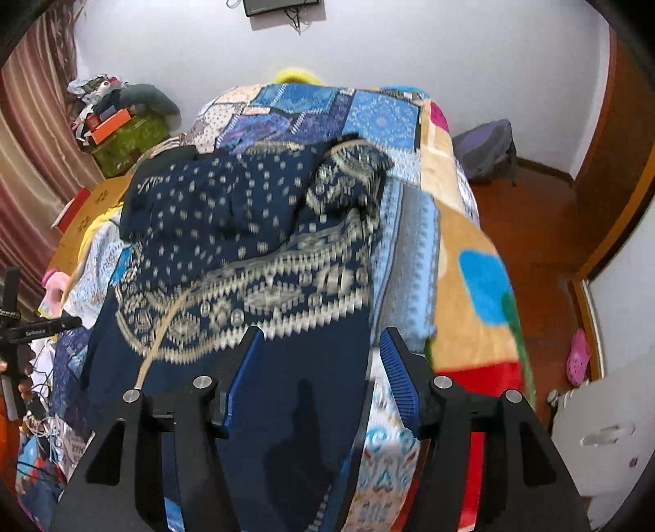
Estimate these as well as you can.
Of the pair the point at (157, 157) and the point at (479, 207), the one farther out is the point at (479, 207).
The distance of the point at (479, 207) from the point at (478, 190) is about 0.149 m.
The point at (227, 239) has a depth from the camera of 0.298 m.
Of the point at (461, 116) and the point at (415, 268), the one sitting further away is the point at (461, 116).
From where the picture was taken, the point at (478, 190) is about 1.148 m away.
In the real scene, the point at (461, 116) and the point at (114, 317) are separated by 1.786 m, point to point.
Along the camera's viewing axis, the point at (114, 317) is 0.285 m out.
